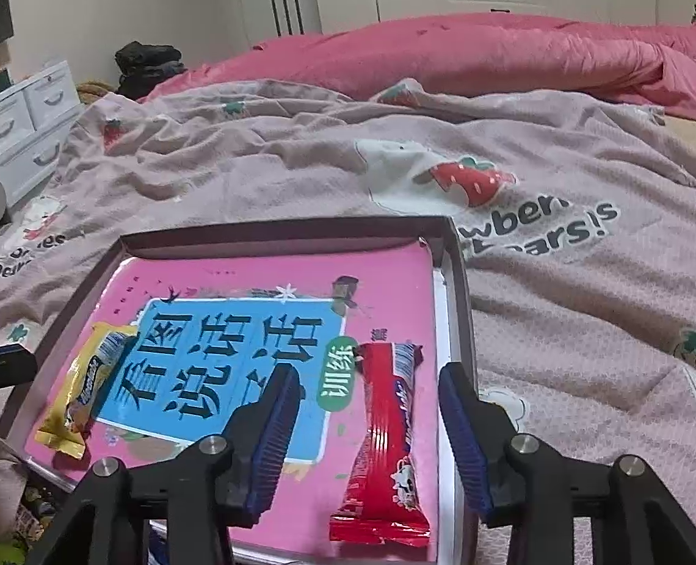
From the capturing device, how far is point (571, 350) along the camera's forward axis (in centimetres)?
18.6

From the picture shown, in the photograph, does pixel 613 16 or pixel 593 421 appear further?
pixel 613 16

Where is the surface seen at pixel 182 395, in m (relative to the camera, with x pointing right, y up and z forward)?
(-0.103, -0.070, 0.209)

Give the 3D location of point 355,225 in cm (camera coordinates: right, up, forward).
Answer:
(0.6, 4.2, 27.7)

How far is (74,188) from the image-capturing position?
0.488m

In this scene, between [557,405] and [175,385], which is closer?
[557,405]

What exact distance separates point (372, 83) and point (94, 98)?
148.8 centimetres

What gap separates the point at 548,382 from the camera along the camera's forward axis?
0.581 feet

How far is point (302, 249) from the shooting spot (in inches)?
11.52

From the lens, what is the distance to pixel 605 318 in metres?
0.188

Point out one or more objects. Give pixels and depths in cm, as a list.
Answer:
- rolled pink quilt (498, 50): 52.8 cm
- pink strawberry bedspread (620, 312): 18.2 cm
- red snack bar (386, 444): 14.1 cm

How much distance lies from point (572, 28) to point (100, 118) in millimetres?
1364

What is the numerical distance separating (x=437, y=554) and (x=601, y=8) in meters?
2.882

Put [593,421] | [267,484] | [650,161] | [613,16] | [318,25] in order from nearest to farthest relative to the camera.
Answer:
[267,484] → [593,421] → [650,161] → [613,16] → [318,25]

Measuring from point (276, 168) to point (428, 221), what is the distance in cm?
21.4

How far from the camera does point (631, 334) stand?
6.97 inches

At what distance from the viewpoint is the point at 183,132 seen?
1.685 feet

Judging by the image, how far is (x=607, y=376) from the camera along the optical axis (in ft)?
0.540
